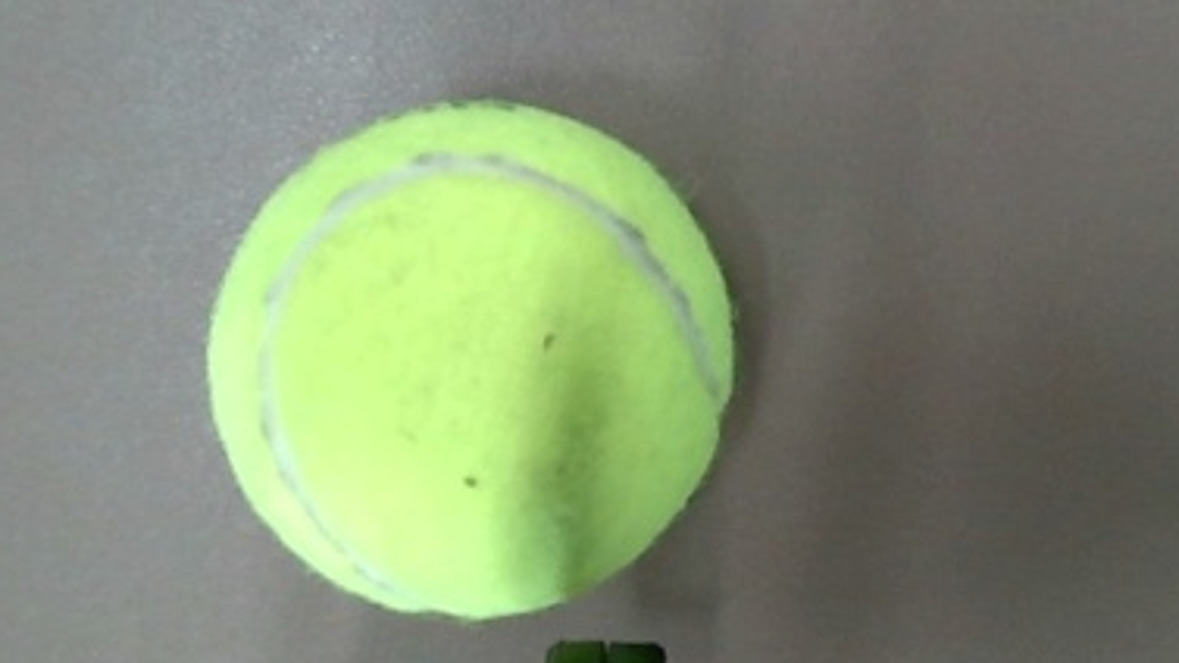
The tennis ball is roughly 2.4 inches across.
The depth of the tennis ball is 5.1 inches.
